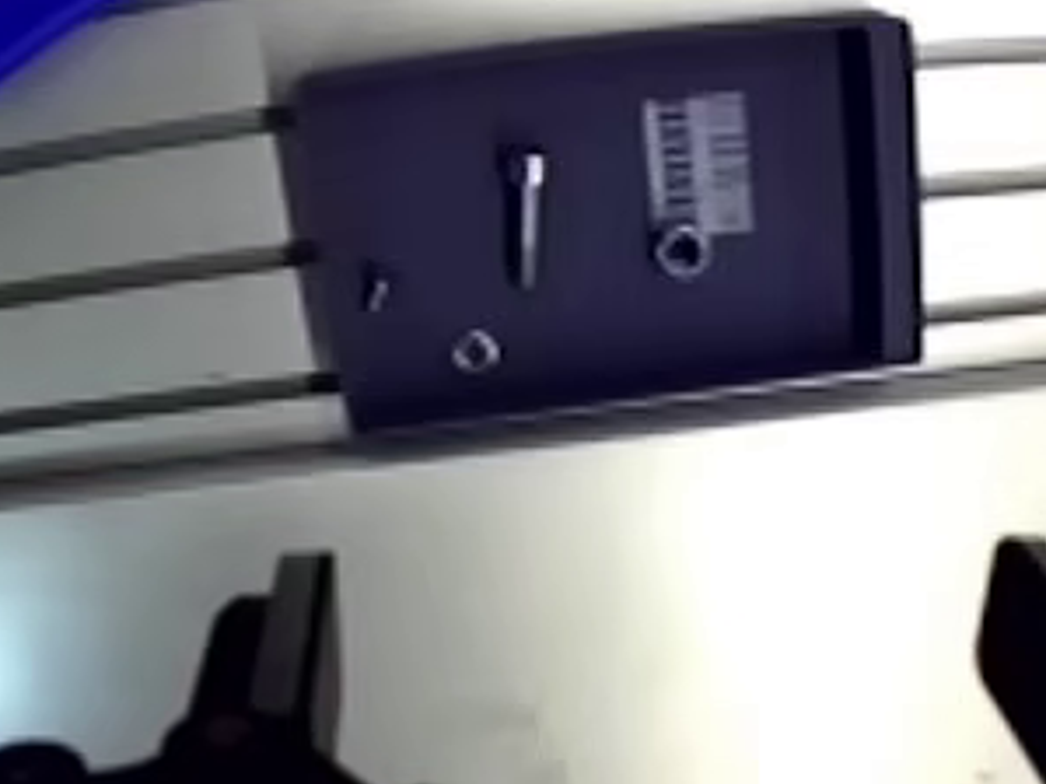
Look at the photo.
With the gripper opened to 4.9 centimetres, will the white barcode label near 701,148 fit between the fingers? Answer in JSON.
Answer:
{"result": true}
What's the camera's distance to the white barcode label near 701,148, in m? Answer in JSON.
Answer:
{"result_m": 0.457}
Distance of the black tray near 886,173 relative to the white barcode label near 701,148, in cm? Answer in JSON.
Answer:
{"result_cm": 6.6}
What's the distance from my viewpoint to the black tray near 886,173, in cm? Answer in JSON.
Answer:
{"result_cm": 43.9}
